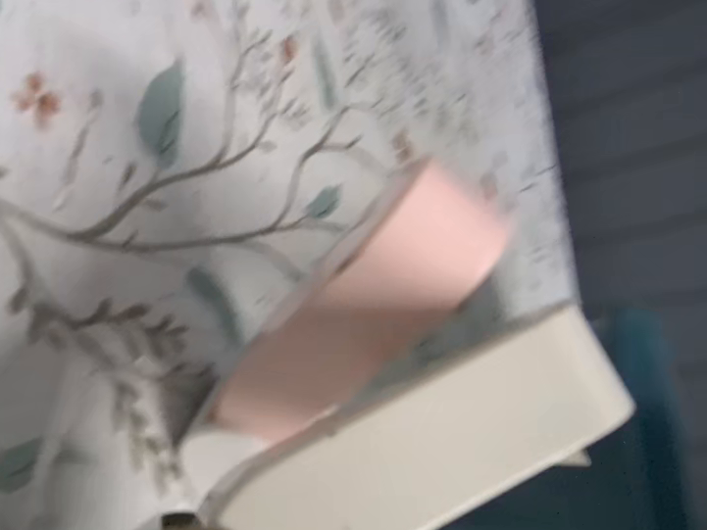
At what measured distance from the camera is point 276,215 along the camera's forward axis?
0.19 m

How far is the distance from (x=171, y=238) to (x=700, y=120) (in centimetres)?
59.5

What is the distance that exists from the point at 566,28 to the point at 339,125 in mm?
517

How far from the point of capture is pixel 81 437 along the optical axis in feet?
0.37

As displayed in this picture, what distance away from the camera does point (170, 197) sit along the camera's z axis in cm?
14.9

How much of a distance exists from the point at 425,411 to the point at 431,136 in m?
0.26

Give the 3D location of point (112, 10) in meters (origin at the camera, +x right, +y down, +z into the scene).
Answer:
(-0.054, -0.053, 0.143)

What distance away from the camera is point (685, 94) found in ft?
2.15

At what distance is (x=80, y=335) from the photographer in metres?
0.12

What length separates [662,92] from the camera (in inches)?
26.15

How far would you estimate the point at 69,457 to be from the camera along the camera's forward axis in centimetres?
10.8

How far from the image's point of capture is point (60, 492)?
0.343ft

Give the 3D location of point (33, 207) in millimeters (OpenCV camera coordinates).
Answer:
(-58, -10, 112)

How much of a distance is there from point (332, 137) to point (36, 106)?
0.13m

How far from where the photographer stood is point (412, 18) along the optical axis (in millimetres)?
340

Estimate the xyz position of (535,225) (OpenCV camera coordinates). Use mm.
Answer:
(114, -22, 505)
